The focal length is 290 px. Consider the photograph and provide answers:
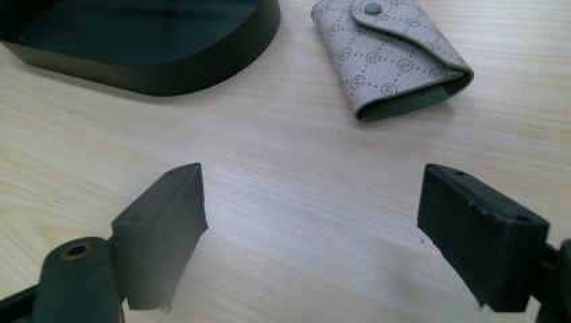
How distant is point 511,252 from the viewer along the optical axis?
0.063 m

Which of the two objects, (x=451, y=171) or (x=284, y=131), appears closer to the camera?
(x=451, y=171)

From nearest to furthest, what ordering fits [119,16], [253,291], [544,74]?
[253,291], [544,74], [119,16]

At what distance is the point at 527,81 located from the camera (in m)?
0.166

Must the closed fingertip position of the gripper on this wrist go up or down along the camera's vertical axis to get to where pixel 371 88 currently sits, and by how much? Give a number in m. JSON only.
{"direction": "up", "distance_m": 0.046}

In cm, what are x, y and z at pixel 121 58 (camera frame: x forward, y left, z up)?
(24.8, 13.9, 8.8)

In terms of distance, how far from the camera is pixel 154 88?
0.209 m

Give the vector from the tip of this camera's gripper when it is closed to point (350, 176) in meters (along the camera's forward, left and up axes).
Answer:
(0.043, -0.026, -0.002)

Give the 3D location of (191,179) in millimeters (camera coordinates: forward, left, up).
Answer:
(88, 28, -6)

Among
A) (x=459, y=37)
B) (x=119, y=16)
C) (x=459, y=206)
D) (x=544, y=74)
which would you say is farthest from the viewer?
(x=119, y=16)

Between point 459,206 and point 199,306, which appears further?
point 199,306

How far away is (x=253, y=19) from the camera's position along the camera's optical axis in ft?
0.652

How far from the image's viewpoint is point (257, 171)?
0.551ft

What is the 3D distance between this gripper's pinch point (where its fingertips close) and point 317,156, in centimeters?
5.5

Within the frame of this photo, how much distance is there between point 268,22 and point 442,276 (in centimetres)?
19.3

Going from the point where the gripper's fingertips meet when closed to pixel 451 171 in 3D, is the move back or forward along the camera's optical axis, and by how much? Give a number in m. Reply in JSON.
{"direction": "back", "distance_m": 0.025}

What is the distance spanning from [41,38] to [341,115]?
319 mm

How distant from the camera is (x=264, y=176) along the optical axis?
16.5 centimetres

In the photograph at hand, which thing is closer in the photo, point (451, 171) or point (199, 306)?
point (451, 171)

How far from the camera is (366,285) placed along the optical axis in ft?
0.421

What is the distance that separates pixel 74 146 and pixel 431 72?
236 millimetres

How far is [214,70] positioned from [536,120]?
19.2 centimetres

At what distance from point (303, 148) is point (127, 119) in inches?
5.24

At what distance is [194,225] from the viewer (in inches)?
3.56

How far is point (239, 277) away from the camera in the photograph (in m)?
0.140

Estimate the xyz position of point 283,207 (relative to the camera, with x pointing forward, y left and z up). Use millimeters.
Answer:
(154, 1, -25)
